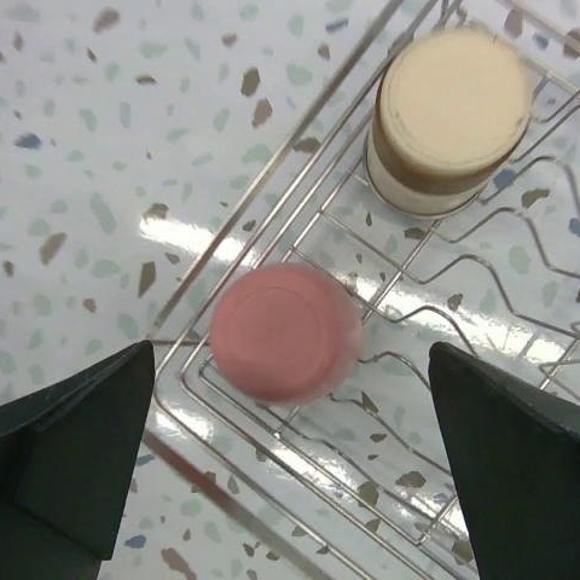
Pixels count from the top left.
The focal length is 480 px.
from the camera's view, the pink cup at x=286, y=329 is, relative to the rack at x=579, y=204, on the left.
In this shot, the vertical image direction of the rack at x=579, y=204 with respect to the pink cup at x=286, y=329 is up.
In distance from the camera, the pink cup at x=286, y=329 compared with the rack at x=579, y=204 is closer.
